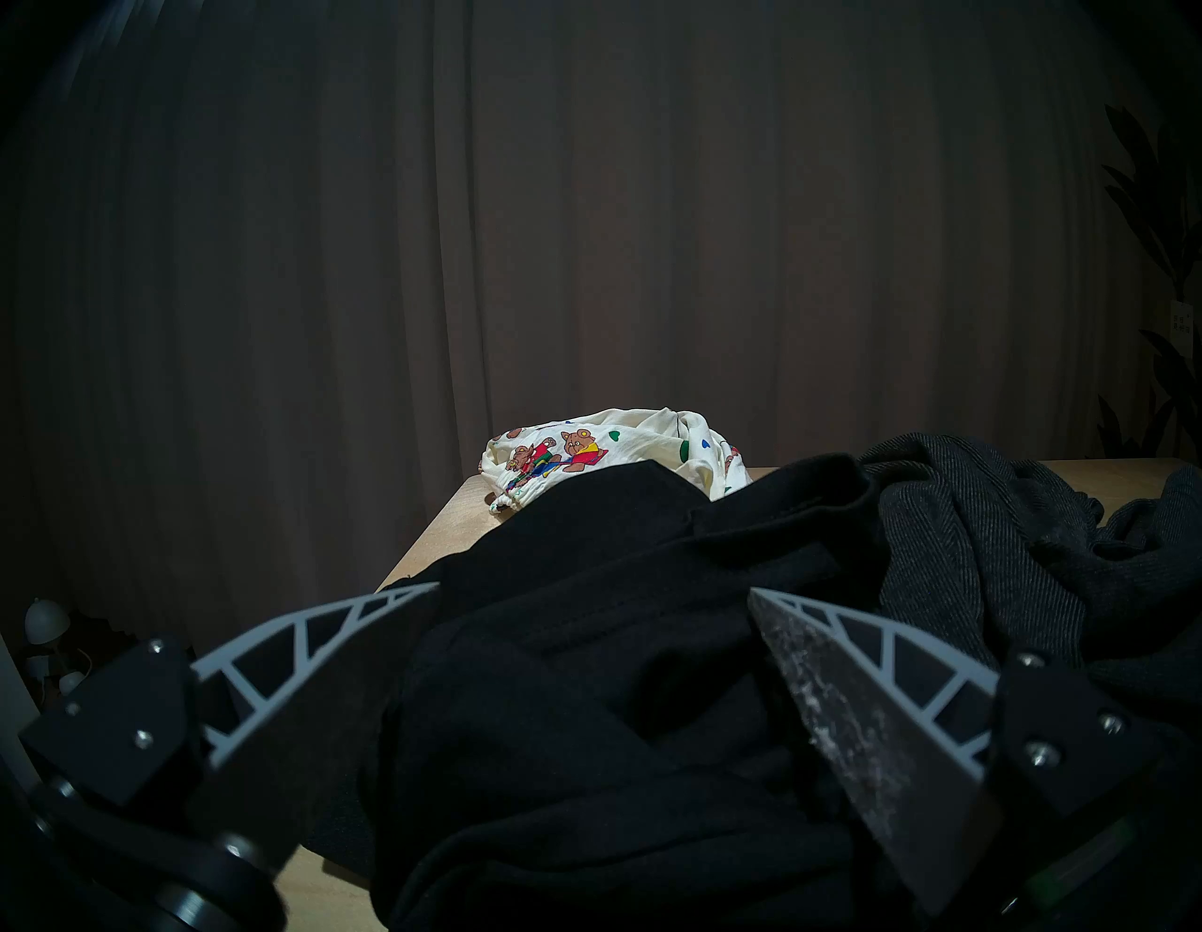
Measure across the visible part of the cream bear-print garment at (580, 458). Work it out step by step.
Actual size ≈ 23.8 cm
Opposite edges: (479, 464), (737, 450)
Size in pixels = √((737 - 479)² + (464 - 450)²) = 258 px
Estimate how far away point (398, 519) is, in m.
1.127
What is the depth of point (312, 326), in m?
1.004
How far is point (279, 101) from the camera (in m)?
0.851
